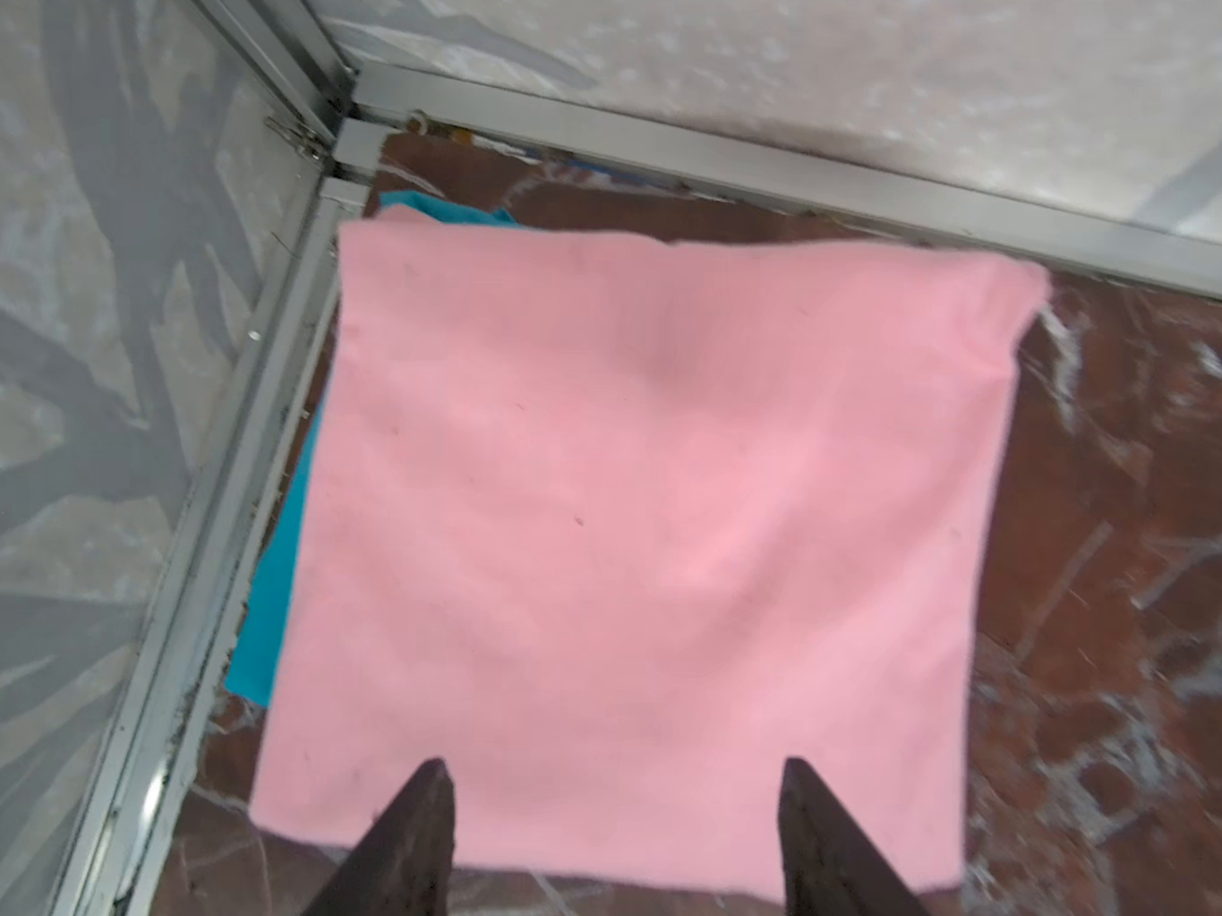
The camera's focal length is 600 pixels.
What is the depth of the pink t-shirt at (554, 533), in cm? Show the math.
Actual size ~ 22.8 cm
Endpoints: (308, 497), (975, 595)
Size in the image = sqrt((975 - 308)**2 + (595 - 497)**2) = 674 px
Depth = focal length * actual size / size in the image = 600 * 22.8 / 674 = 20.3 cm
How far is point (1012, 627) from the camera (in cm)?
22.5
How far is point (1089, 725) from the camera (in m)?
0.218
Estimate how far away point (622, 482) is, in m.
0.201
